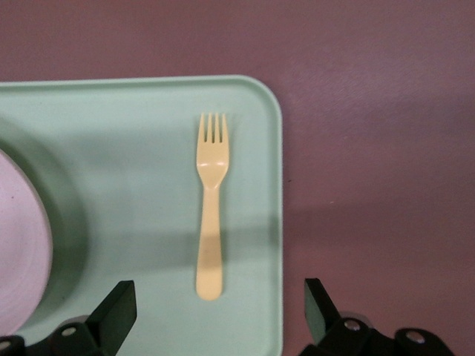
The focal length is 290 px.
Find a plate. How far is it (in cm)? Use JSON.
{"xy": [107, 146], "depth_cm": 22.4}
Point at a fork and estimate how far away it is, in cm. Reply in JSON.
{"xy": [213, 146], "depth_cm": 22.3}
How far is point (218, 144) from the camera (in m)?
0.223
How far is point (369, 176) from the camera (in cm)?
24.0
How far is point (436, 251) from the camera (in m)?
0.255
